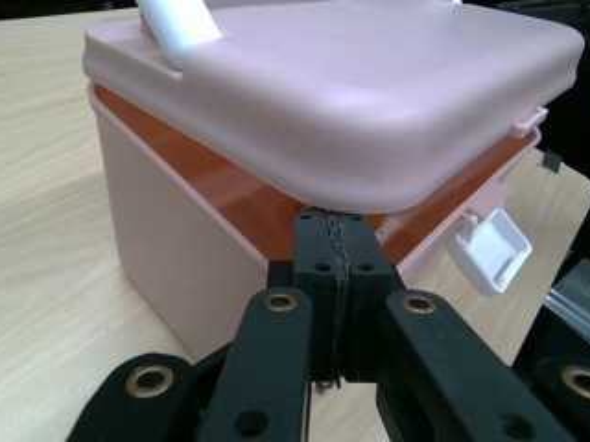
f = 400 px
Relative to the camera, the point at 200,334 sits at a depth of 19.9 centimeters.
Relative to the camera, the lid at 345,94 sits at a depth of 9.1 centimeters.
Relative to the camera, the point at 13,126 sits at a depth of 33.0 centimeters.
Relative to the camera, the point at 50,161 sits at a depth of 31.2 centimeters.
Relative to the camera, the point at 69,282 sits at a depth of 24.4 centimeters.
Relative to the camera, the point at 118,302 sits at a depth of 24.2 centimeters.
